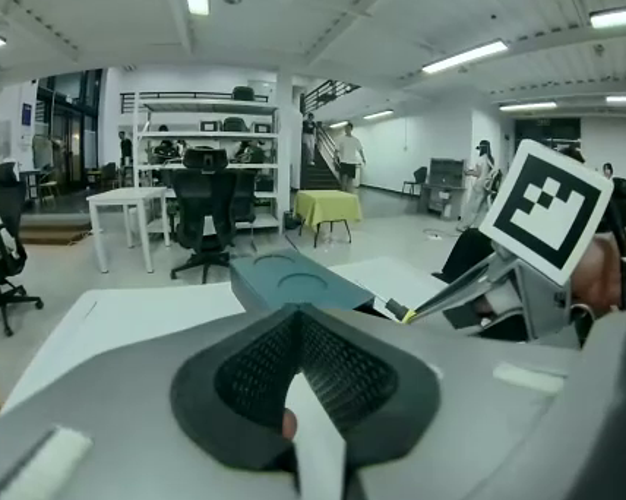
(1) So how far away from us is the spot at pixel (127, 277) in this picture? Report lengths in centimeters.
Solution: Around 175.4 cm.
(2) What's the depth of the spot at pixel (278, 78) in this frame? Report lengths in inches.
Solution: 109.9 in or so.
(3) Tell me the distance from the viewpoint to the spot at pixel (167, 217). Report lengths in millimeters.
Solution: Close to 2350 mm.
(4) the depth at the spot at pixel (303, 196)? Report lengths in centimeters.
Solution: I'd estimate 287.0 cm.
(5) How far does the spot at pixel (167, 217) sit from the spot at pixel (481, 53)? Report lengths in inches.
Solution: approx 167.6 in
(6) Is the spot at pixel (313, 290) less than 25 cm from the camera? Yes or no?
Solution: no
